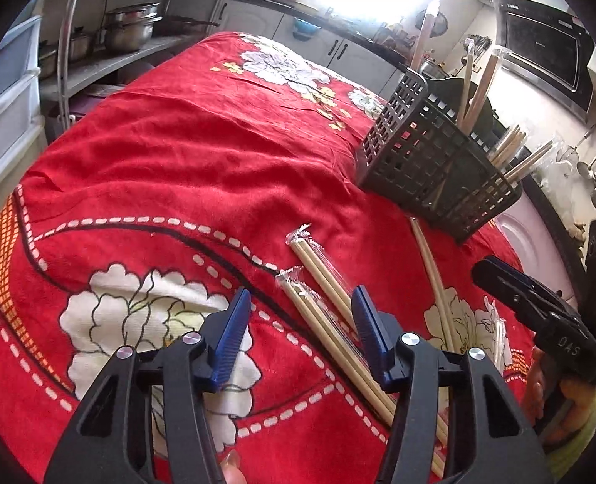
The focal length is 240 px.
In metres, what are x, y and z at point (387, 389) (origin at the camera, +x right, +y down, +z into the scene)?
(0.029, 0.048, 0.062)

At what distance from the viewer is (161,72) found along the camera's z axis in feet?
0.66

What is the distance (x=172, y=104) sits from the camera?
0.525ft

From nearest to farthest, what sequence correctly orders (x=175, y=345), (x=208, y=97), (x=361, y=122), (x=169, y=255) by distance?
1. (x=175, y=345)
2. (x=169, y=255)
3. (x=208, y=97)
4. (x=361, y=122)

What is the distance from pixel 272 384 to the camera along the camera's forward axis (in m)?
0.09

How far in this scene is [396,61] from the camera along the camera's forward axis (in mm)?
1145

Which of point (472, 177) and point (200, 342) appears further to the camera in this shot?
point (472, 177)

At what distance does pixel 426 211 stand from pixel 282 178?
0.17m

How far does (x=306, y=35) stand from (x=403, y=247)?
4.877 ft

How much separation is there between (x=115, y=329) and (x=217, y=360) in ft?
0.18

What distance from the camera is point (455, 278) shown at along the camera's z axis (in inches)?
8.04

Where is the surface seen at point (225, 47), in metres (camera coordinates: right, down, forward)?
(-0.127, -0.339, 0.298)

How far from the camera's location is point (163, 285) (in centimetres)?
9.7

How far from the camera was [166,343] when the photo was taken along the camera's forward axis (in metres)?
0.09

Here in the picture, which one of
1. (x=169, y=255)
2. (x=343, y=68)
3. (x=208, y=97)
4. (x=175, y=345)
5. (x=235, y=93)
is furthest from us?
(x=343, y=68)

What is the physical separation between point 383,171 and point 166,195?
0.18m

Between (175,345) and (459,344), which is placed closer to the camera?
(175,345)

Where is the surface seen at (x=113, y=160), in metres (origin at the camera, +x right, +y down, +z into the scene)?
(-0.127, -0.056, 0.120)

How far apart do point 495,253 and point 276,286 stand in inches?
14.09

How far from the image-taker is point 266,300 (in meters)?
0.12

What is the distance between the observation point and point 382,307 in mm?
146

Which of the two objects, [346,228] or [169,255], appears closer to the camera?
[169,255]

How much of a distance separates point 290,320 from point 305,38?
1.58 metres
